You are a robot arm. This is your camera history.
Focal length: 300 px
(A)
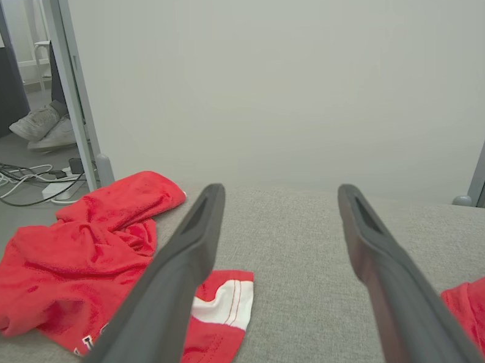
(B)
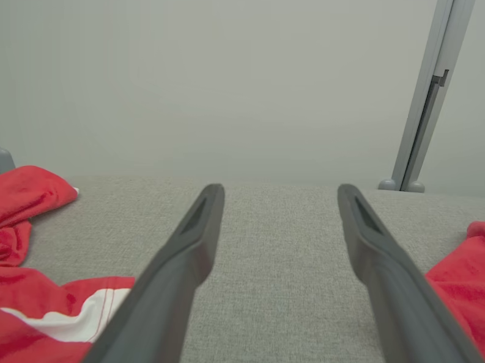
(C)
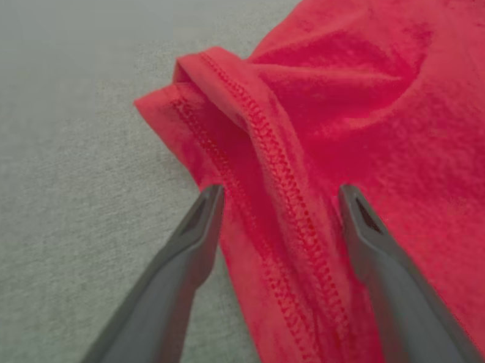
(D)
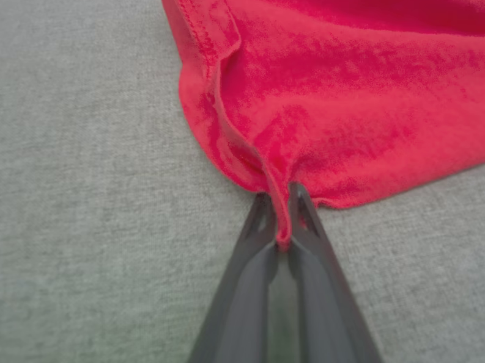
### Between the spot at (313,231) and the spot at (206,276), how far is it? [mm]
34

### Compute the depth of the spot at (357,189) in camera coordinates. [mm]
97

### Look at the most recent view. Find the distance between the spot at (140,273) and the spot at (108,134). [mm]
56

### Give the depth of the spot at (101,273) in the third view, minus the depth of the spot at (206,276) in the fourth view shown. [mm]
30

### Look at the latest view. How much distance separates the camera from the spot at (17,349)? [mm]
89

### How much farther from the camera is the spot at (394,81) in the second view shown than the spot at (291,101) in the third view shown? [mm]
452

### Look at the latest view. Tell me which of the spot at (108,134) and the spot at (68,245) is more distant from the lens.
spot at (108,134)

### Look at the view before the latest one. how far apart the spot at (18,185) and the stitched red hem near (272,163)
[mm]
133

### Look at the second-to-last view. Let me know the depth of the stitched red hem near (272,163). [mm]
101

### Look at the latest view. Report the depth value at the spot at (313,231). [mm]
78

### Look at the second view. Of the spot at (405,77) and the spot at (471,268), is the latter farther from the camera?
No

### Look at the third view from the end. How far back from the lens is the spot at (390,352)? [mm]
60

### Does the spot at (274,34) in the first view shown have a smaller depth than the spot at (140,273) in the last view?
No

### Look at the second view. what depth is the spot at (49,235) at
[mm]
324

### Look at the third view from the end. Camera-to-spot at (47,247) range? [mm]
306

